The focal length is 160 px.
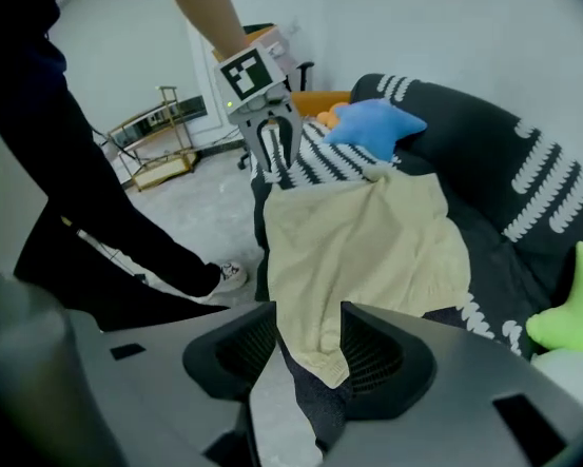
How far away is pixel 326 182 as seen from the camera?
36.2cm

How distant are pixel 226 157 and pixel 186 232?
896mm

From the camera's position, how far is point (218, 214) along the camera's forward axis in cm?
91.5

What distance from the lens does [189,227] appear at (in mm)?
878

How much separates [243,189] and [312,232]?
3.001ft

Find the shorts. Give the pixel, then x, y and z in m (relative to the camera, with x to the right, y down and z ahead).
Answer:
(361,239), at (0.106, 0.010, 0.229)

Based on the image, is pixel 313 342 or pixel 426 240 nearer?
pixel 313 342

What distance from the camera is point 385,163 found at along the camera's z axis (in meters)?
0.400

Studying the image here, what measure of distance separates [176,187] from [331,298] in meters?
1.485

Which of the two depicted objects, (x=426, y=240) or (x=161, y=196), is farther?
(x=161, y=196)

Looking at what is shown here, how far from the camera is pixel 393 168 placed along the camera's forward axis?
0.386 meters

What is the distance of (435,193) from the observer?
0.299 meters

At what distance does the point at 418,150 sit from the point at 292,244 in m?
0.547

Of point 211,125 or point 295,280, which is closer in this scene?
point 295,280

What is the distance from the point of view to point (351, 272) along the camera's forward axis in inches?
7.83

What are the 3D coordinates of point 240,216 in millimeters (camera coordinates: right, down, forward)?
(-287, -93, 886)

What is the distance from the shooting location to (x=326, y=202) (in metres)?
0.293

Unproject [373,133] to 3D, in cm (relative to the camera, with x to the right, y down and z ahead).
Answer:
(25.8, -32.0, 41.3)
